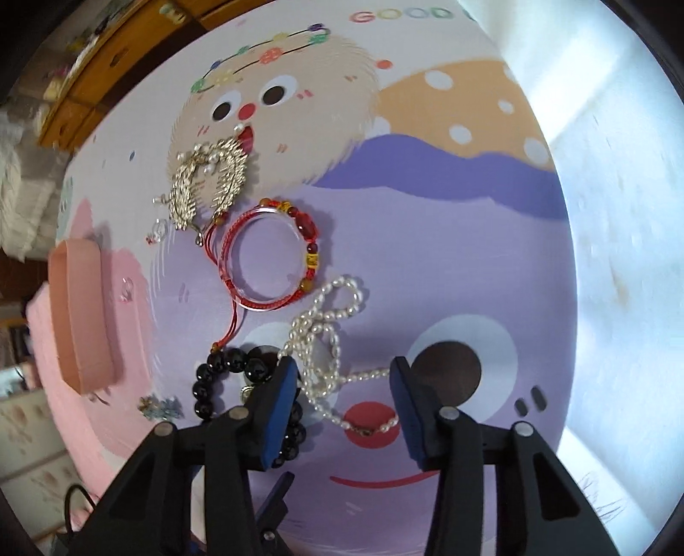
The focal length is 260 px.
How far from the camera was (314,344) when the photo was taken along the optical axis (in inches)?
5.57

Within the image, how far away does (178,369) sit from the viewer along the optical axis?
0.17 metres

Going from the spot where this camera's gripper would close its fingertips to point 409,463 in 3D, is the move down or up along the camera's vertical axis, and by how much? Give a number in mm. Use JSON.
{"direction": "down", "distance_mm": 69}

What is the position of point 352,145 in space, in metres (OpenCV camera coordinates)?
(0.005, -0.082, 0.128)

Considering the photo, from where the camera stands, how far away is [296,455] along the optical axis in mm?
143

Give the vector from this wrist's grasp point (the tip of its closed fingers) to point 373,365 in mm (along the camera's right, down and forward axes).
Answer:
(15, 1, 6)

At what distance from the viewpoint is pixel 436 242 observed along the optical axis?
4.85 inches

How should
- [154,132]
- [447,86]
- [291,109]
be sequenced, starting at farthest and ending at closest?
[154,132] > [291,109] > [447,86]

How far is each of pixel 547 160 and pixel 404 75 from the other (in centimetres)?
10.1

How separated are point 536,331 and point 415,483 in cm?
12.1

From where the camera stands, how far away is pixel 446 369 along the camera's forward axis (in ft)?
0.41

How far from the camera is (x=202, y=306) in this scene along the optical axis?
15.7 cm

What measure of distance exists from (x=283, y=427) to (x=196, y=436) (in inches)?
1.28

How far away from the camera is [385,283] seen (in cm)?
13.1

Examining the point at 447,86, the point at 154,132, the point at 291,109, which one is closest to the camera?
the point at 447,86

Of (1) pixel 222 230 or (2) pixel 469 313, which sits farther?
(1) pixel 222 230

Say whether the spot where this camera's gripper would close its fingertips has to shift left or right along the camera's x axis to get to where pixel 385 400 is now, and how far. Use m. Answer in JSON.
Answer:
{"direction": "right", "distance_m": 0.022}

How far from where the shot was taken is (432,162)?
0.393 ft

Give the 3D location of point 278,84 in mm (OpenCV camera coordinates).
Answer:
(-45, -146, 135)

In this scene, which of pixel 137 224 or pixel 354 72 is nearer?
pixel 354 72

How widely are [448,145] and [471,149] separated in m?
0.01

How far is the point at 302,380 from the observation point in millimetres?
145

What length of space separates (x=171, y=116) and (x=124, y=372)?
0.26m

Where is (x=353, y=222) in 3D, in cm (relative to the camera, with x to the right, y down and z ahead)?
(0.5, -3.7, 13.2)

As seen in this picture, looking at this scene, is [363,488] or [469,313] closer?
[469,313]

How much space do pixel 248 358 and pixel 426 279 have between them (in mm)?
111

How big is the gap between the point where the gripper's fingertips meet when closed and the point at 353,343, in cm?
1.4
